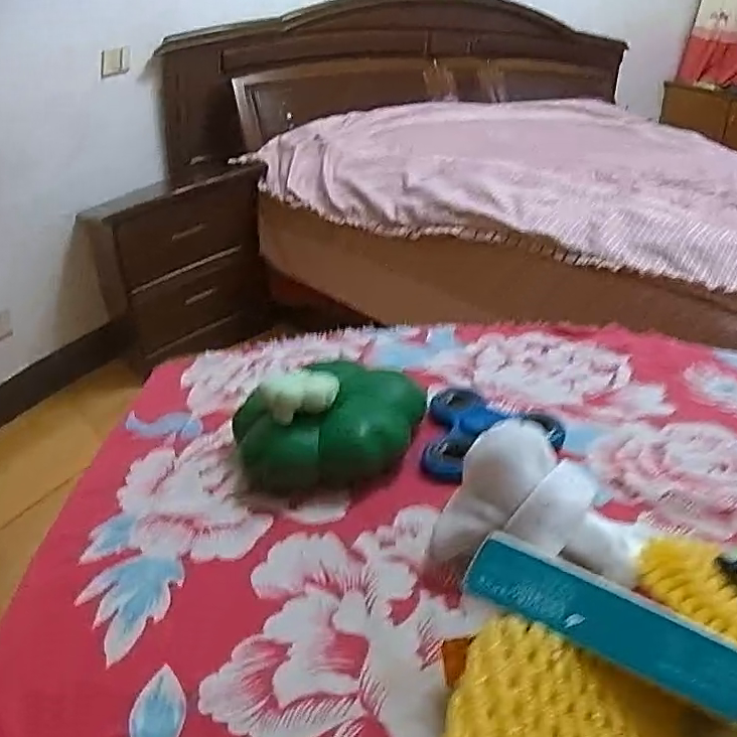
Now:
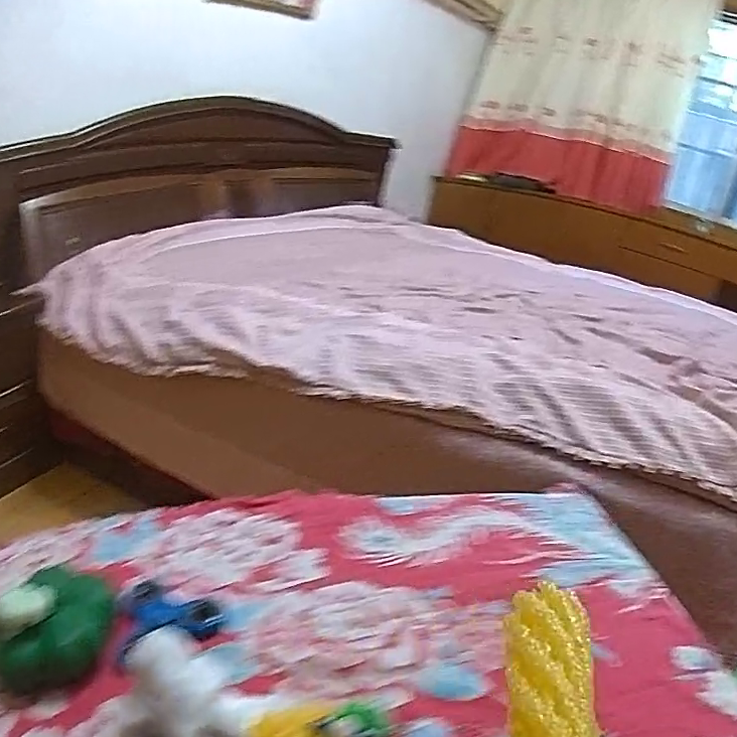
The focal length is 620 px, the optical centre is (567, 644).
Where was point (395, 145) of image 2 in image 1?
[625, 47]
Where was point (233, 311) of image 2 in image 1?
[481, 180]
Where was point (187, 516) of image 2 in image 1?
[491, 334]
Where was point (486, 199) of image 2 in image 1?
[723, 109]
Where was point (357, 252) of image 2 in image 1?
[600, 143]
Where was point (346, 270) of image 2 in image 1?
[593, 157]
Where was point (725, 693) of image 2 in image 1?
out of view
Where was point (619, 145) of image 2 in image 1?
out of view
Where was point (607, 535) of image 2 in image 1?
out of view
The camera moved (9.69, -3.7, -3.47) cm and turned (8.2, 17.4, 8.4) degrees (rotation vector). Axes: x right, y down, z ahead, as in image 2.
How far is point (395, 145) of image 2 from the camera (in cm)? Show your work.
Match in image 1: (625, 47)
Lens distortion: too large to triangulate
Estimated depth ≈ 220.5 cm
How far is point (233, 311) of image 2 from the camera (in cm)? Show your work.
Match in image 1: (481, 180)
Lens distortion: too large to triangulate
Estimated depth ≈ 97.3 cm
